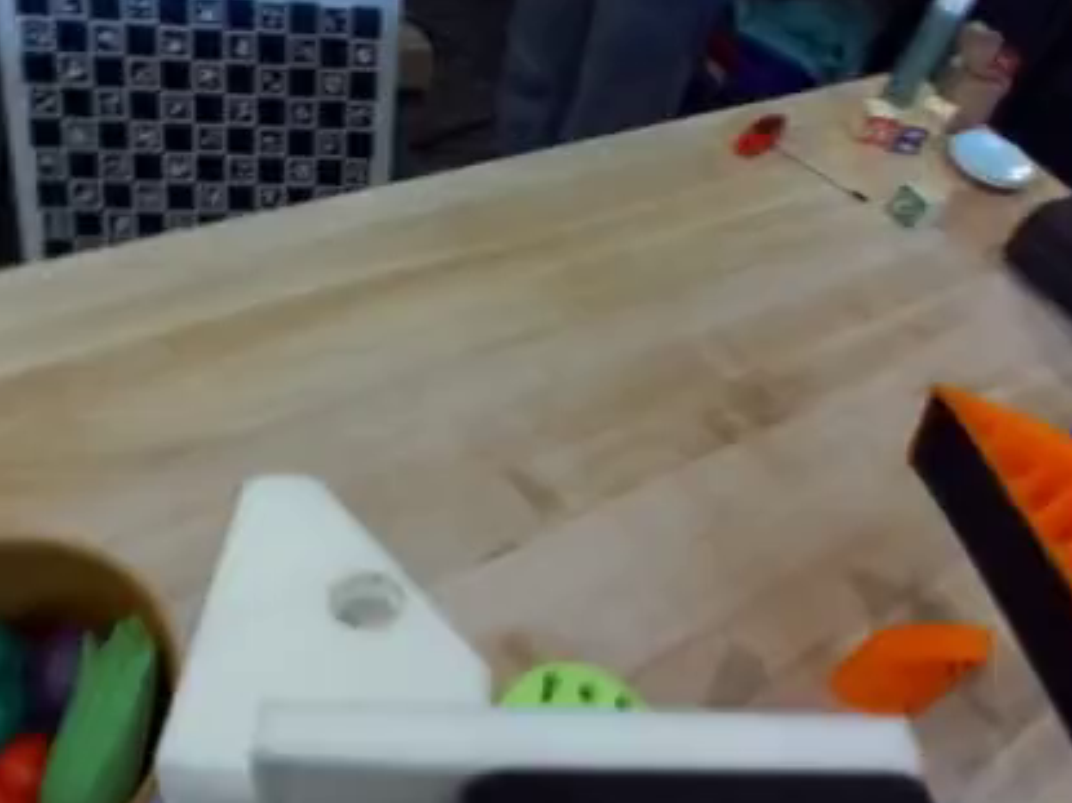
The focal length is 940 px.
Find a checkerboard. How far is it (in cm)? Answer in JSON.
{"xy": [195, 96], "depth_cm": 159.0}
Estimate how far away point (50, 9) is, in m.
1.465
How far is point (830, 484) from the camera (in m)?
0.628
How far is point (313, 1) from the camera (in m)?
1.554
